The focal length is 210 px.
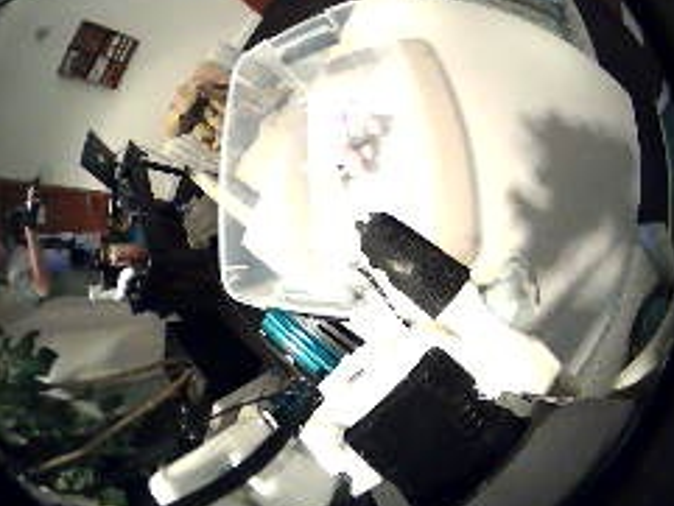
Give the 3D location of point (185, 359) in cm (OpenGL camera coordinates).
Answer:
(-97.9, -76.9, -113.9)

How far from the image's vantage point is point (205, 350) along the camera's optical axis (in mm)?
1261

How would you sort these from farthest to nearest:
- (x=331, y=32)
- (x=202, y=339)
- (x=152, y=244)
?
(x=202, y=339) → (x=152, y=244) → (x=331, y=32)

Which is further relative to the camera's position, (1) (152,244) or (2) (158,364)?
(2) (158,364)

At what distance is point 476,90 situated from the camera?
28.4cm

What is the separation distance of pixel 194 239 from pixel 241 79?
4.224 feet

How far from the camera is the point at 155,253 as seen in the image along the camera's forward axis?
630 mm

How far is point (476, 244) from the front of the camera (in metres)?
0.320

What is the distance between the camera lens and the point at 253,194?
34.4cm

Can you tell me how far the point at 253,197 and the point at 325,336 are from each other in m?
0.348

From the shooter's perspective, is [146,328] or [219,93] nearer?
[219,93]

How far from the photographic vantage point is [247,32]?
1600 mm

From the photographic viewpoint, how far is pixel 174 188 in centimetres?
203.6

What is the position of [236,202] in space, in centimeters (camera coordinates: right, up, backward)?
(-16.5, 8.1, -31.4)

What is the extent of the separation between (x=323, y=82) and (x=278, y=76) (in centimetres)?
9.7

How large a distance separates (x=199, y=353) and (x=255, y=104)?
5.076 feet

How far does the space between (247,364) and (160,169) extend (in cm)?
153.0

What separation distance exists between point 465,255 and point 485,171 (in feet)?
0.471

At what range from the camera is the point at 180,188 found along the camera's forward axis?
2019mm

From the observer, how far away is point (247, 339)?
151.0cm

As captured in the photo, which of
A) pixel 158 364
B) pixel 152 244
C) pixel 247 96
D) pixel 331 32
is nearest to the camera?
pixel 331 32

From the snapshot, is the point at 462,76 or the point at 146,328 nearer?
the point at 462,76

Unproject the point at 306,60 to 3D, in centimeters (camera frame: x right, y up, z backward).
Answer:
(-4.6, 36.4, -29.5)
